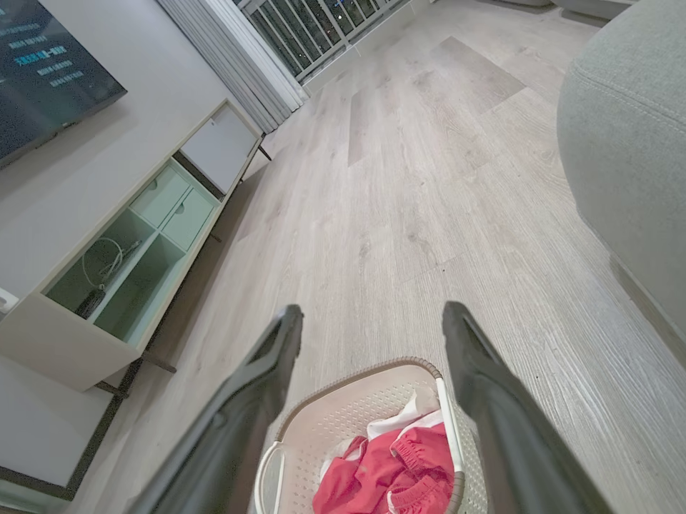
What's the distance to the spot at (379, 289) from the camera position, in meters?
0.919 meters

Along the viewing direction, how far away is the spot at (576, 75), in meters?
0.367 meters

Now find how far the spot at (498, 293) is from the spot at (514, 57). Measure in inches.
45.2 inches

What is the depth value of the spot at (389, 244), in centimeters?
102.3 centimeters

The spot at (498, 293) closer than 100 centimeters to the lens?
Yes

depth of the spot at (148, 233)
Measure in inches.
61.5 inches

